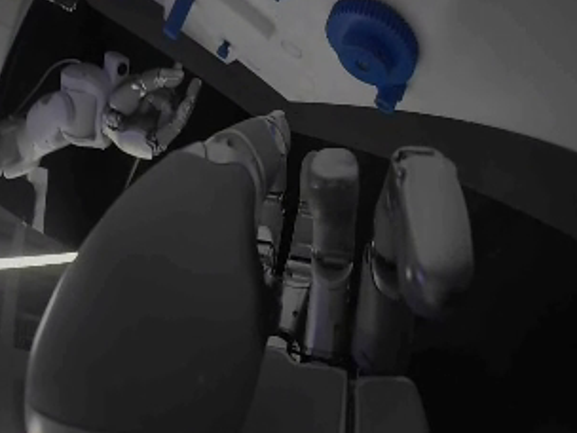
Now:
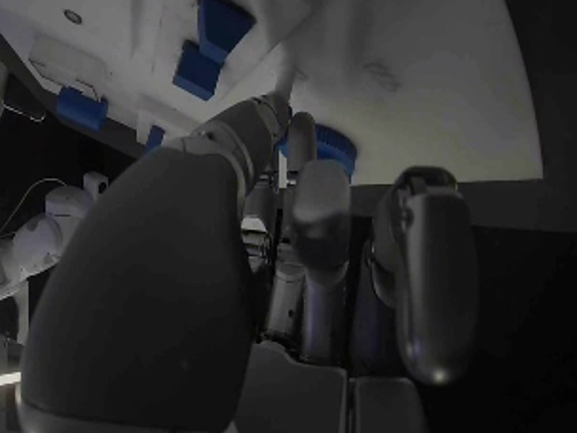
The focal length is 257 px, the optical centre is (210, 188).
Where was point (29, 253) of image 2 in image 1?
[42, 129]
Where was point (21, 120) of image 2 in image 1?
[52, 8]
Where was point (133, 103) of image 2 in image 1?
out of view
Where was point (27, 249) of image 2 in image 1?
[40, 125]
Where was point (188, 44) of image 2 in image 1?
out of view
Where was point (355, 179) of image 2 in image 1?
[407, 102]
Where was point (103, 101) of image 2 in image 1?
out of view
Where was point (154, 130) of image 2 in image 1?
out of view
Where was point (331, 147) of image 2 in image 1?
[390, 29]
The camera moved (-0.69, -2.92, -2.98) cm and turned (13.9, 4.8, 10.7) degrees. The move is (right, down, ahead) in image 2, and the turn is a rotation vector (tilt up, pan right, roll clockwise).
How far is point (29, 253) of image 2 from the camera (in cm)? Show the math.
Same point in image 1: (42, 129)
Lens distortion: too large to triangulate
Depth ≈ 40.2 cm
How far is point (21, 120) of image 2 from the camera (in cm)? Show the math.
Same point in image 1: (52, 8)
Lens distortion: too large to triangulate
Depth ≈ 138.0 cm
